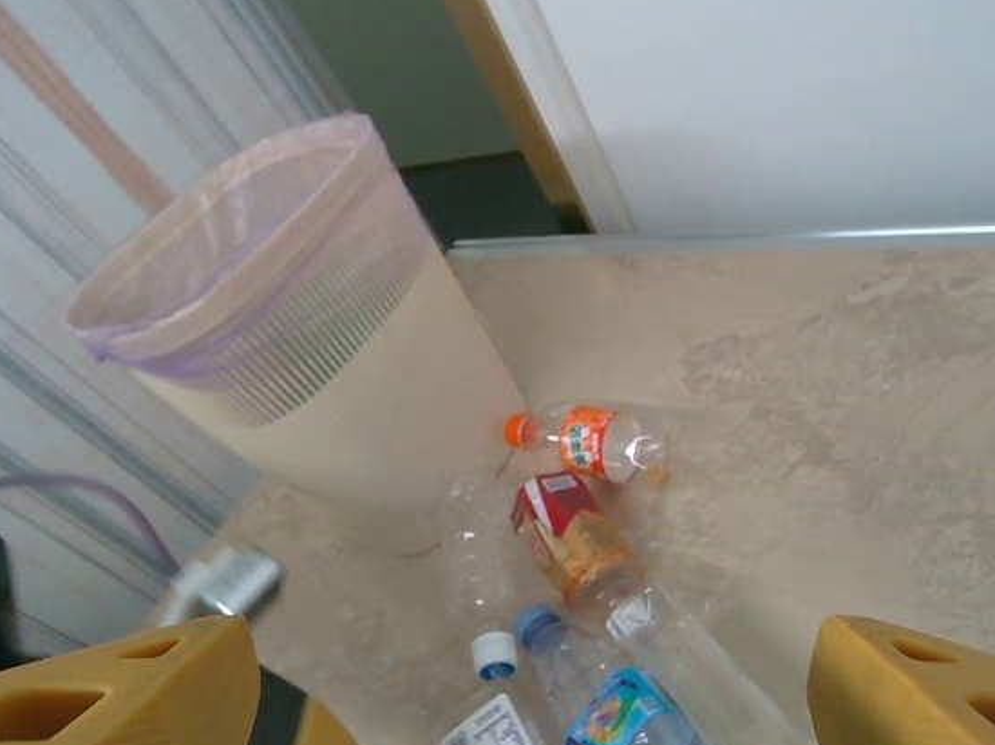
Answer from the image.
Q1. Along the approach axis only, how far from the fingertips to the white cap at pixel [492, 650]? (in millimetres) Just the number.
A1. 280

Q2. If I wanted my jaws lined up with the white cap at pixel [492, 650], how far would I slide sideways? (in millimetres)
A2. 28 to the left

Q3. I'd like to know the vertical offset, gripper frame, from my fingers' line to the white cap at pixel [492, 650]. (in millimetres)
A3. 298 down

